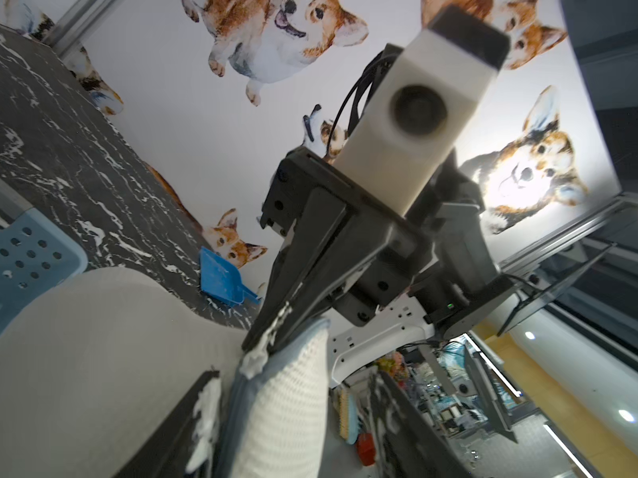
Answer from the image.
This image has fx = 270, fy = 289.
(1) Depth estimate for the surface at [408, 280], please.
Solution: It's 17.3 cm away.
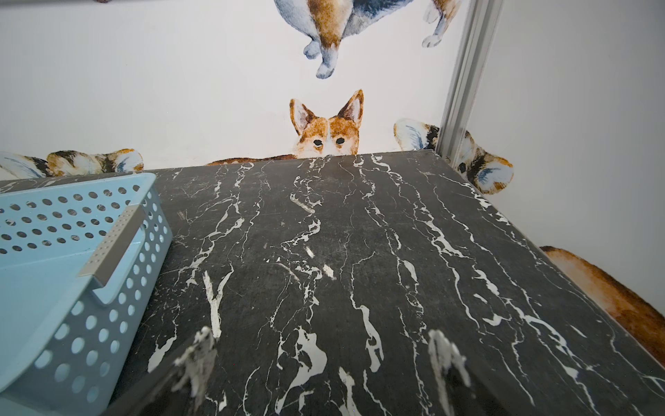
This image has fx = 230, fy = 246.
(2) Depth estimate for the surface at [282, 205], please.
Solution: It's 35.2 cm away.
